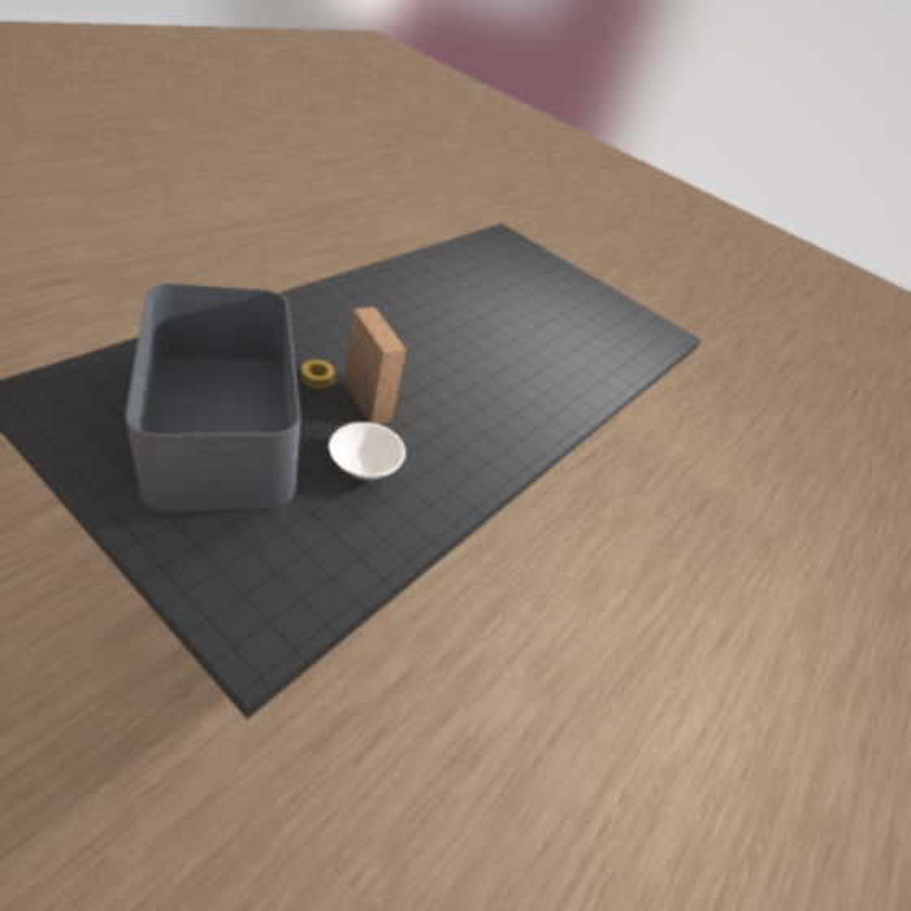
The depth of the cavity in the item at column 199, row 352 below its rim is 13 centimetres.
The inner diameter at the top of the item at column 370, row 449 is 10 centimetres.
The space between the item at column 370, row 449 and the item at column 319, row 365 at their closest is 13 centimetres.
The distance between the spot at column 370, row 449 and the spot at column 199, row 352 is 33 centimetres.
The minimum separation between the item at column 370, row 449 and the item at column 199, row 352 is 5 centimetres.
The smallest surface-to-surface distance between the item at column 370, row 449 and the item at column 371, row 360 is 4 centimetres.
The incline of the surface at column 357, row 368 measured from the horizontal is 90°.
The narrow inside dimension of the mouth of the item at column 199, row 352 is 19 centimetres.
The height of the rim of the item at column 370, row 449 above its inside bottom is 3 centimetres.
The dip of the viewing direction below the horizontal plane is 43°.
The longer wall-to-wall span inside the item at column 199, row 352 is 31 centimetres.
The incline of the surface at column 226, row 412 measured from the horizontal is 0°.
